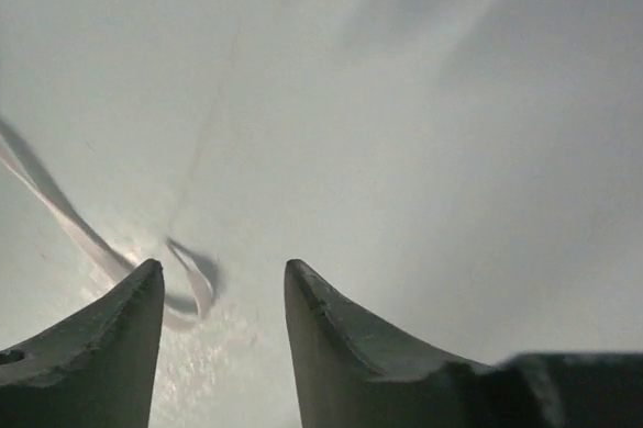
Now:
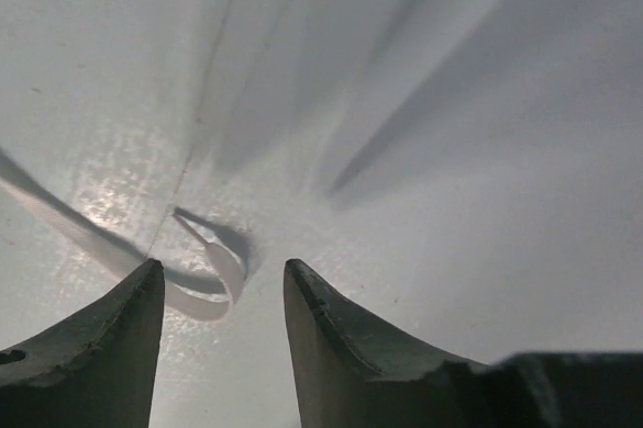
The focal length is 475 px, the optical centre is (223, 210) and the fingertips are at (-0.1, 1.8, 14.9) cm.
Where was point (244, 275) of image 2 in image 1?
[212, 299]
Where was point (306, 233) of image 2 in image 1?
[263, 263]
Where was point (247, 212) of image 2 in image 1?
[219, 244]
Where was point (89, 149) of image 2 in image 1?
[116, 189]
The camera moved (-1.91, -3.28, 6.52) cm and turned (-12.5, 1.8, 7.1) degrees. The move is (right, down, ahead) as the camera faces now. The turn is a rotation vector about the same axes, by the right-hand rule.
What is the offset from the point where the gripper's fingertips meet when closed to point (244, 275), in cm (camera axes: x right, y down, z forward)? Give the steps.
Same point in image 1: (212, 299)
Lens distortion: small
With the camera's turn undone = (212, 299) rotated by (12.5, -1.8, -7.1) degrees = (202, 196)
Parallax in y = 196 - 275 = -79 px
Pixels from centre = 196 - 210 = -14 px
Depth = (focal length · move down - pixels from centre · move ahead) / parallax = (475 · (-3.28) - (-14) · 6.52) / (-79) = (-1558 - (-91.28)) / (-79) = -1466.72 / (-79) = 18.6 cm
Right of the camera = (x - centre x) · depth / focal length = (244 - 223) · 18.6 / 475 = 0.8 cm
Down from the camera = (y - centre y) · depth / focal length = (275 - 210) · 18.6 / 475 = 2.5 cm
From the fingertips = (right, down, depth) - fingertips = (0.8, 2.5, 18.6) - (-0.1, 1.8, 14.9) = (0.9, 0.7, 3.7) cm
Between the fingers? no
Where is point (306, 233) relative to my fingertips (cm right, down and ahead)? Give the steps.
Same point in image 1: (263, 263)
Lens distortion: small
With the camera's turn undone = (263, 263) rotated by (12.5, -1.8, -7.1) degrees = (248, 155)
Parallax in y = 155 - 233 = -78 px
Pixels from centre = 155 - 210 = -55 px
Depth = (focal length · move down - pixels from centre · move ahead) / parallax = (475 · (-3.28) - (-55) · 6.52) / (-78) = (-1558 - (-358.6)) / (-78) = -1199.4 / (-78) = 15.4 cm
Right of the camera = (x - centre x) · depth / focal length = (306 - 223) · 15.4 / 475 = 2.7 cm
Down from the camera = (y - centre y) · depth / focal length = (233 - 210) · 15.4 / 475 = 0.7 cm
From the fingertips = (right, down, depth) - fingertips = (2.7, 0.7, 15.4) - (-0.1, 1.8, 14.9) = (2.8, -1.1, 0.5) cm
Between the fingers? maybe
